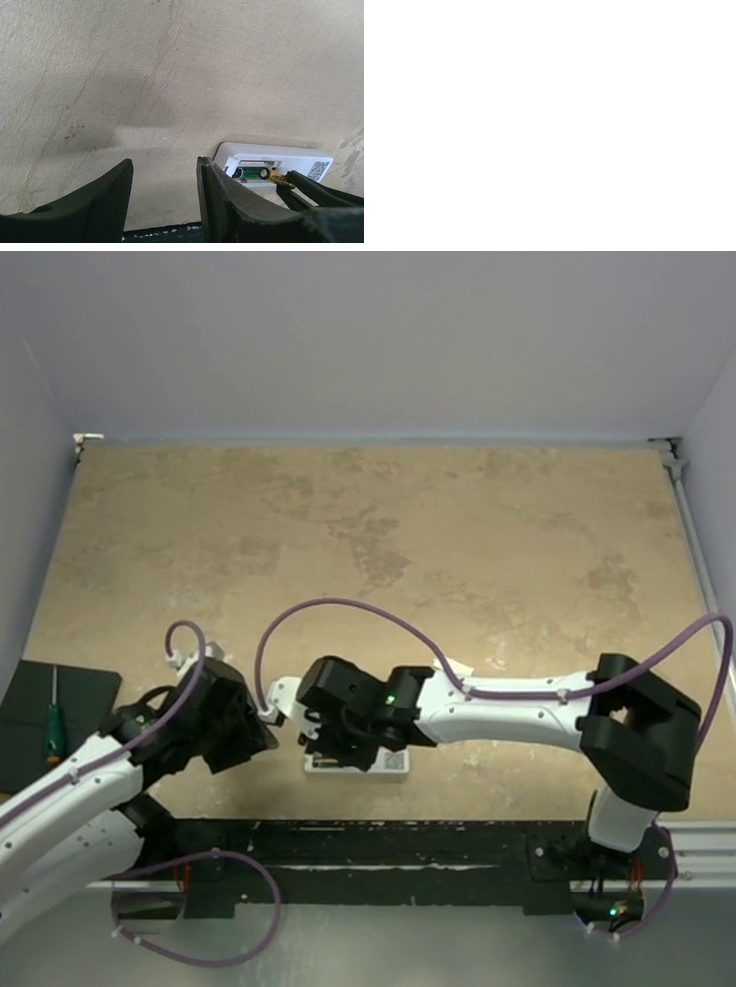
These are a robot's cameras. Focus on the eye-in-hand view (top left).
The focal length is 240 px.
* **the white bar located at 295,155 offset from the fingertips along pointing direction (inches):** 1.7
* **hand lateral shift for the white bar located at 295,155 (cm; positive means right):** 11.8
